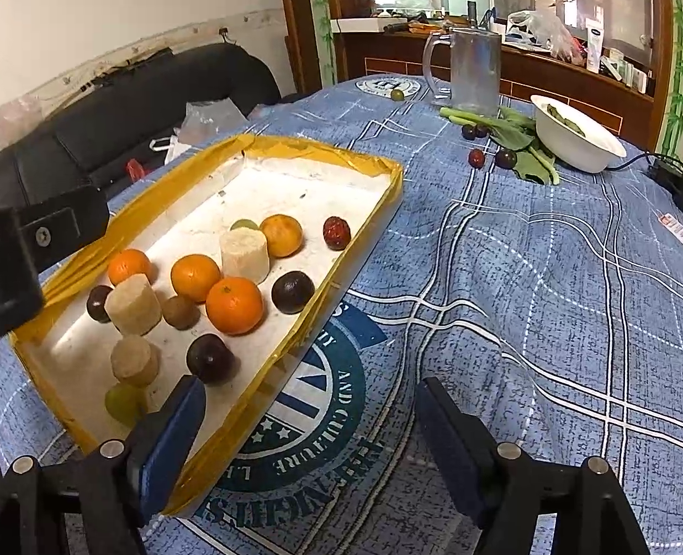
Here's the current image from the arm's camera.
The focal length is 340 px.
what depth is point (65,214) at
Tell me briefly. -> Approximately 0.068 meters.
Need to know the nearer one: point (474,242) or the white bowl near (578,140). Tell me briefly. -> Point (474,242) is closest.
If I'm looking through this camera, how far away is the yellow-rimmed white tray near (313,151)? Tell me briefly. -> Maybe 0.311 meters.
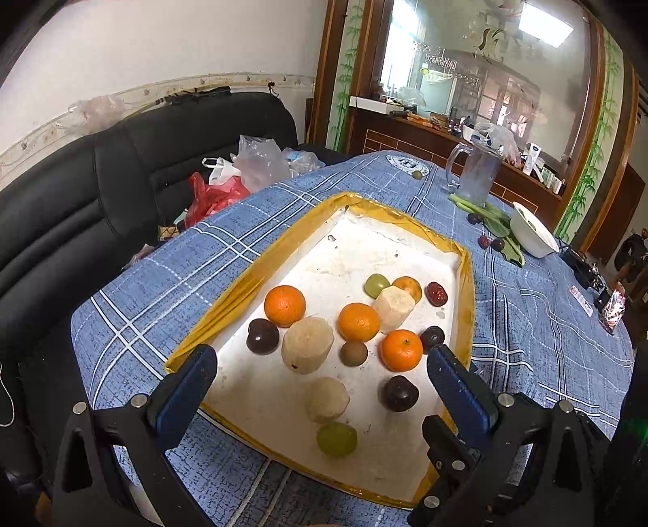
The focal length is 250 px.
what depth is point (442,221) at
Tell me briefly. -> Approximately 0.395 meters.
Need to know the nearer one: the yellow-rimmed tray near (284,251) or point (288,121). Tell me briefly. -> The yellow-rimmed tray near (284,251) is closest.
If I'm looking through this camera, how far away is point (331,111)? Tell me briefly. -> Maybe 1.360 meters.
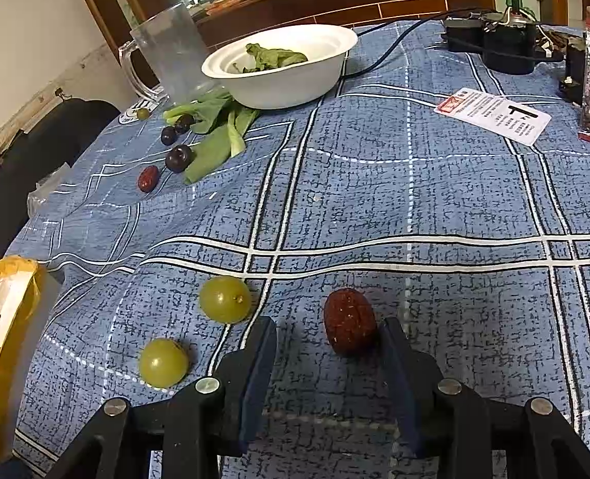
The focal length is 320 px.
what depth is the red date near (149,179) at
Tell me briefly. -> Approximately 0.279 meters.
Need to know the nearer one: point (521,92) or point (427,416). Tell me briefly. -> Point (427,416) is closest.
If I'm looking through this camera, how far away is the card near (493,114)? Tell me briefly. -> Maybe 0.189 meters.
